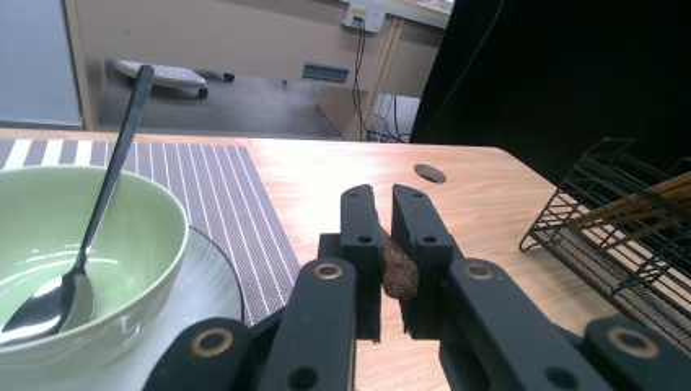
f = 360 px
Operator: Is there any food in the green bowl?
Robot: No, the bowl holds only a spoon.
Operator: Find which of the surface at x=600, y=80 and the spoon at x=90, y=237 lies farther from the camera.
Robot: surface at x=600, y=80
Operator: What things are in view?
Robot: Bowl, spoon, plate, striped placemat, table, black wire rack, wooden sticks, gripper, brown object, cables, wall socket
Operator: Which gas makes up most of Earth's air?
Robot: Nitrogen
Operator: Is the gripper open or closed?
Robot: Nearly closed, gripping a brown object
